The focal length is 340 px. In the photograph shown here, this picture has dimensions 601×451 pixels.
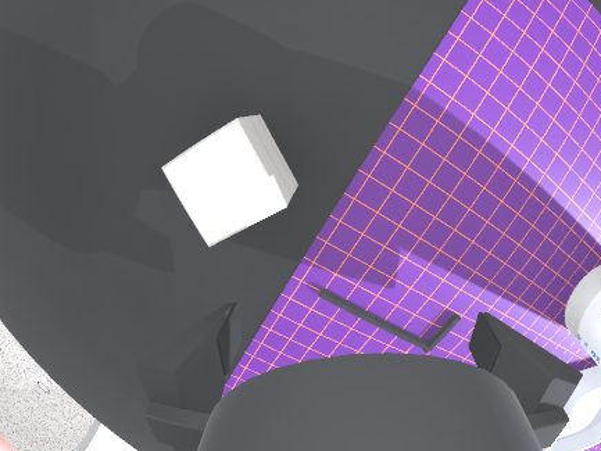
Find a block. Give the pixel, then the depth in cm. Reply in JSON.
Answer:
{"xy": [232, 179], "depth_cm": 10.0}

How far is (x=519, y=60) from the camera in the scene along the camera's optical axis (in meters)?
0.100

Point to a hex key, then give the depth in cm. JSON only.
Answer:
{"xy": [389, 325], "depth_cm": 14.3}

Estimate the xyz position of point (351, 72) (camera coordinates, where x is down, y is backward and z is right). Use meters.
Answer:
(-0.055, -0.112, 0.018)

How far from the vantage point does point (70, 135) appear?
133 millimetres

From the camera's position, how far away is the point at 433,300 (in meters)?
0.140

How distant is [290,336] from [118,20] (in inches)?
6.49

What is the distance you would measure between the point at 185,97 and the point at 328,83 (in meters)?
0.056

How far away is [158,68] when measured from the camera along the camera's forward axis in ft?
0.390

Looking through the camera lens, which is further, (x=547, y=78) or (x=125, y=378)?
(x=125, y=378)

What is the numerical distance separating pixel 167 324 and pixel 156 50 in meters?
0.130

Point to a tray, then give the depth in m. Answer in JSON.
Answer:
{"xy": [589, 415], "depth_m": 0.162}

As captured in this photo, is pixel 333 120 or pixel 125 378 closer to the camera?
pixel 333 120

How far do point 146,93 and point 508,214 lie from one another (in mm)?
160

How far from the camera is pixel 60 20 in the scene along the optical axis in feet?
0.372

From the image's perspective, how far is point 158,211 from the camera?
0.141 meters

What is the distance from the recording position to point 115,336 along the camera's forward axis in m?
0.173

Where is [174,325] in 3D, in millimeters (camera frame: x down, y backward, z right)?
(52, -163, -67)

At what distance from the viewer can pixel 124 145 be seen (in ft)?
0.432

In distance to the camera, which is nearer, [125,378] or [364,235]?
[364,235]
